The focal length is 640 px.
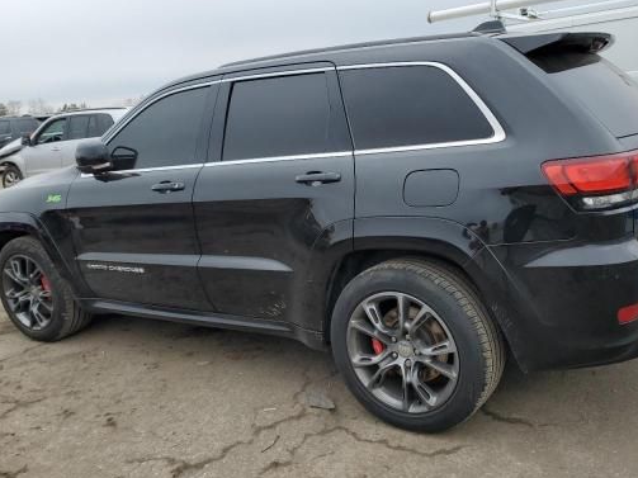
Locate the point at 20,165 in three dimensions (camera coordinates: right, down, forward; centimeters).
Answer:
(-626, -155, 1375)

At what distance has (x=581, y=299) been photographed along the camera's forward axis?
8.07 feet

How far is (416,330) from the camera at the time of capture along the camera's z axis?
113 inches

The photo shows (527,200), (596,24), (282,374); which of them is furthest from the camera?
(596,24)

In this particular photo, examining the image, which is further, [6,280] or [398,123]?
[6,280]

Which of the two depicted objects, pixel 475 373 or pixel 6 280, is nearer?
pixel 475 373

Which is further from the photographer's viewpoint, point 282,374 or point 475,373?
point 282,374

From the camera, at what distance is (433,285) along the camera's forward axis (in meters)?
2.74

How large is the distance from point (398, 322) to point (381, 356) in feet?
0.65

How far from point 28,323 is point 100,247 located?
3.42 feet

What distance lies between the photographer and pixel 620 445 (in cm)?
270

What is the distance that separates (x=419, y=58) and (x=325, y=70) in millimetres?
525

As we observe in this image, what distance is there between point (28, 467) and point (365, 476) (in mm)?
1572

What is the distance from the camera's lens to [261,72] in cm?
348

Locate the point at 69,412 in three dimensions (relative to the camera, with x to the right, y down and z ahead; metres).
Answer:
(-1.34, 0.94, 3.51)

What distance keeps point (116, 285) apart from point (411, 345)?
211cm

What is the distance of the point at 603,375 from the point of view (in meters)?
3.32

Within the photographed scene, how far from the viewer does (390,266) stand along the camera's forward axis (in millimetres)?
2888

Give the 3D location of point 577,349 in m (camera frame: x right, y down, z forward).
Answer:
(1.04, 0.45, 2.54)

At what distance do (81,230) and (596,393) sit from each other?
126 inches

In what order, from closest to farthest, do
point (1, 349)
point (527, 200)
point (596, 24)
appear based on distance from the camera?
point (527, 200), point (1, 349), point (596, 24)

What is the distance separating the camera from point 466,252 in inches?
103

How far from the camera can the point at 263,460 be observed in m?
2.86
